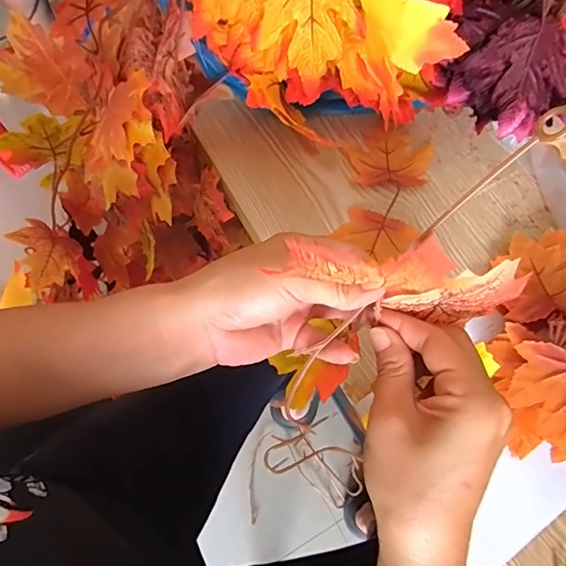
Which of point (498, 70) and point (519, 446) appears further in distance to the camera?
point (498, 70)

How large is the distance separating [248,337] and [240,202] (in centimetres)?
19.1

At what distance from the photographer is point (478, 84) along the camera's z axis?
398mm

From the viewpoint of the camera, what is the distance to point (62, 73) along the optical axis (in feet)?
1.18

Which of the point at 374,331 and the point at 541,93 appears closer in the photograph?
the point at 374,331

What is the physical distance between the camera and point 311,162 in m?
0.44

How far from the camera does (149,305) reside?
0.24 meters

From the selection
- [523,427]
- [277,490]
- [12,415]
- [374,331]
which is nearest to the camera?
[374,331]

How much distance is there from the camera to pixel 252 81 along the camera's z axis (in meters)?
0.39

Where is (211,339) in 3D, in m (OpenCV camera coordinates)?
(-0.040, 0.031, 0.249)

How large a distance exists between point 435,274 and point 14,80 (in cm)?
36.8

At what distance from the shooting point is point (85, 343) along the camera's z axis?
0.847 ft

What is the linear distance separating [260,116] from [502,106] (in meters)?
0.22

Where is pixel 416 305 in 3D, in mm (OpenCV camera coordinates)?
(74, 12, 254)

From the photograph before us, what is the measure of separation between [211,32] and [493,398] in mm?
366

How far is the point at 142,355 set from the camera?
10.15 inches

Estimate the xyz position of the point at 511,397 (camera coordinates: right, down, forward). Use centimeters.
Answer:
(16.3, 8.1, 33.1)

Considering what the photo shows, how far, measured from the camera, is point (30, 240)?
1.482 ft

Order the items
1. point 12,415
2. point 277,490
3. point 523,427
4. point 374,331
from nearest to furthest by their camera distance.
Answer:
point 374,331, point 12,415, point 523,427, point 277,490

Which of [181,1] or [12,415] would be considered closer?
[12,415]

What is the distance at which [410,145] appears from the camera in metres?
0.44

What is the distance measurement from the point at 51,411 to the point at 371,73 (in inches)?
14.05

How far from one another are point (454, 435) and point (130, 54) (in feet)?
1.21
